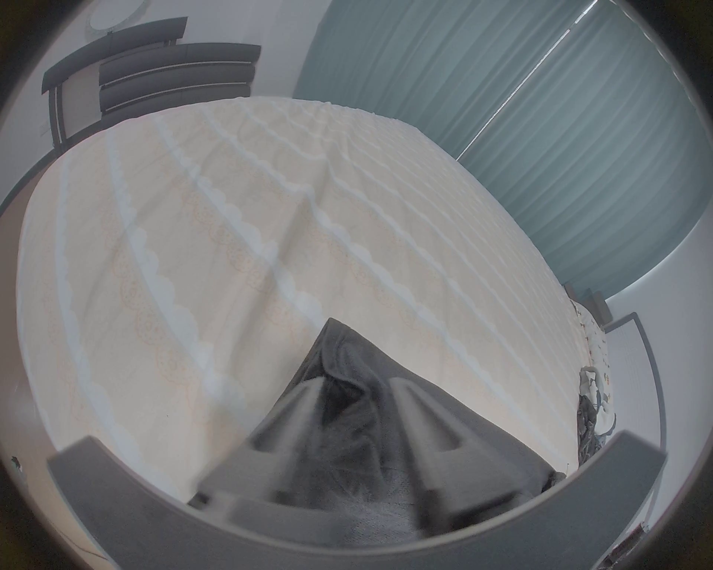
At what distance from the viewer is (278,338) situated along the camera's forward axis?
0.117 metres

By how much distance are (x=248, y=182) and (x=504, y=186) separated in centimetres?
153.8

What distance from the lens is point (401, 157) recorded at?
0.408 m

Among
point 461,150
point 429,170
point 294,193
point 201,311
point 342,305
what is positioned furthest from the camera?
point 461,150

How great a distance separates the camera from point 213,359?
0.091 meters

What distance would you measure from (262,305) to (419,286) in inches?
5.97

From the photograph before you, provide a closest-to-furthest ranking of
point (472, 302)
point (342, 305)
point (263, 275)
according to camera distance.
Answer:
point (263, 275) < point (342, 305) < point (472, 302)

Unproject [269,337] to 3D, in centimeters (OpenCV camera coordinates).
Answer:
(-5.5, 3.3, 11.4)

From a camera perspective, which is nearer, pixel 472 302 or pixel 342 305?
pixel 342 305

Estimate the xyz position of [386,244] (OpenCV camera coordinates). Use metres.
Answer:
(0.033, -0.045, 0.207)

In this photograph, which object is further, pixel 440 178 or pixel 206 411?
pixel 440 178

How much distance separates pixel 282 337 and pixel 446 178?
1.993 feet

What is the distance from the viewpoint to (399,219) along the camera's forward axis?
244 millimetres

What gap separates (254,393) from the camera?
0.095 m

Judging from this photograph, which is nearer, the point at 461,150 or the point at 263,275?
the point at 263,275

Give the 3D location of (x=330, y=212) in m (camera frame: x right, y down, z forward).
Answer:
(-0.027, -0.077, 0.194)

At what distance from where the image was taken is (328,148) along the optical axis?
265mm

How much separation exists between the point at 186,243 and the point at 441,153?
101.2 centimetres

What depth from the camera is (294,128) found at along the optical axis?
27.5cm

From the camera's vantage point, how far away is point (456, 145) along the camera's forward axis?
3.455 ft

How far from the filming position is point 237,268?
12.3 centimetres

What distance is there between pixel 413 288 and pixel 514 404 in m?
0.212

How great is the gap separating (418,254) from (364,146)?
0.287 metres
